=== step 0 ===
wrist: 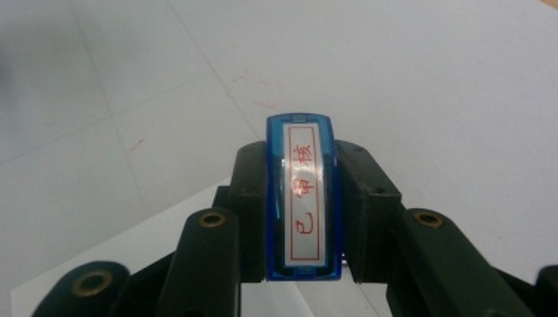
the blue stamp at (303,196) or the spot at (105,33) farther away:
spot at (105,33)
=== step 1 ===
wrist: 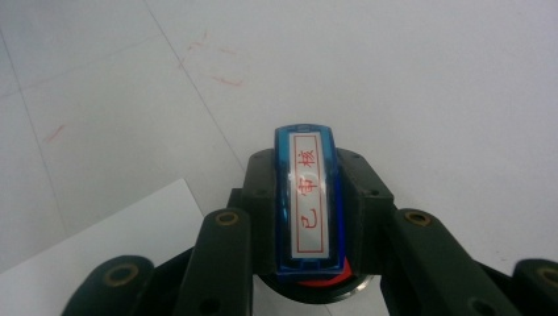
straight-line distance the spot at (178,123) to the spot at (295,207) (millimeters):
113
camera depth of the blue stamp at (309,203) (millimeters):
79
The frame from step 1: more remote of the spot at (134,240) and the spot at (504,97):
spot at (504,97)
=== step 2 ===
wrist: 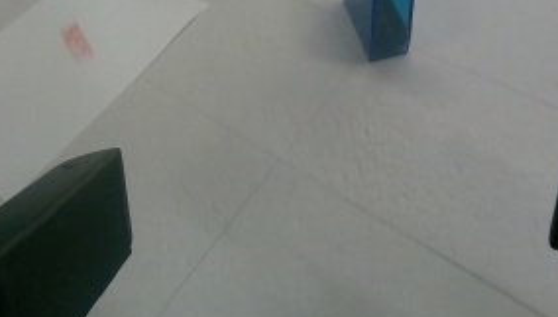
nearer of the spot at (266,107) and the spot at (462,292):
spot at (462,292)
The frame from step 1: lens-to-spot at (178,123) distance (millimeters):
167
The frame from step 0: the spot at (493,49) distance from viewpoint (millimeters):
273
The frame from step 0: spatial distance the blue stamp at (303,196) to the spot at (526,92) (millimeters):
252
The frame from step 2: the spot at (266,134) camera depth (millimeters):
208
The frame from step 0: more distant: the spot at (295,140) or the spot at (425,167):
spot at (425,167)
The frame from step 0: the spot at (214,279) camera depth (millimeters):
54
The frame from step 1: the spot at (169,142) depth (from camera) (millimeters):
162
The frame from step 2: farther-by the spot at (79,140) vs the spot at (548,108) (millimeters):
30
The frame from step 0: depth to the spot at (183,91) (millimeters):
267
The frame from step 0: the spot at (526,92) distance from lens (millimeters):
247
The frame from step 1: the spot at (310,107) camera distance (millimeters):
173
